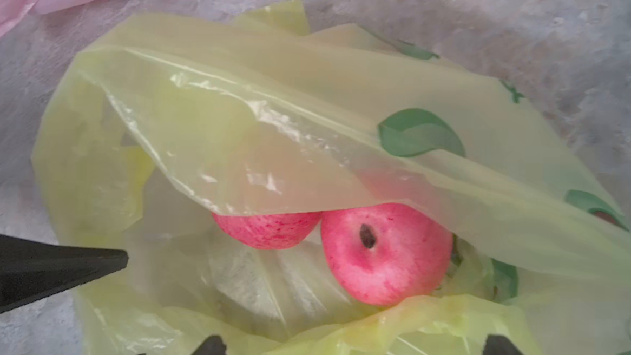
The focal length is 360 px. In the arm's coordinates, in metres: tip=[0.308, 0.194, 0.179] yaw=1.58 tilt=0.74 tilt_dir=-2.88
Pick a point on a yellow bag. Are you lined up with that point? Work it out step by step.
Yellow bag: at (252, 116)
Where the gripper would land, going straight down: (401, 292)
Gap right in the image ≈ -0.043 m
Gap up in the image ≈ 0.065 m
Image right, in the arm's axes = (cos(yaw), sin(yaw)) = (cos(1.58), sin(1.58)) = (-0.009, 1.000)
Image up, in the arm's axes = (-sin(yaw), cos(yaw)) = (-1.000, -0.009)
Move = gap right × image right + gap up × image up = -0.043 × (-0.009, 1.000) + 0.065 × (-1.000, -0.009) = (-0.065, -0.044) m
New position = tip + move = (0.308, 0.194) + (-0.065, -0.044) = (0.243, 0.150) m
Length of the move = √((-0.065)² + (-0.044)²) = 0.078 m
Lined up (within 0.02 m)? 0.078 ≥ 0.02, so no
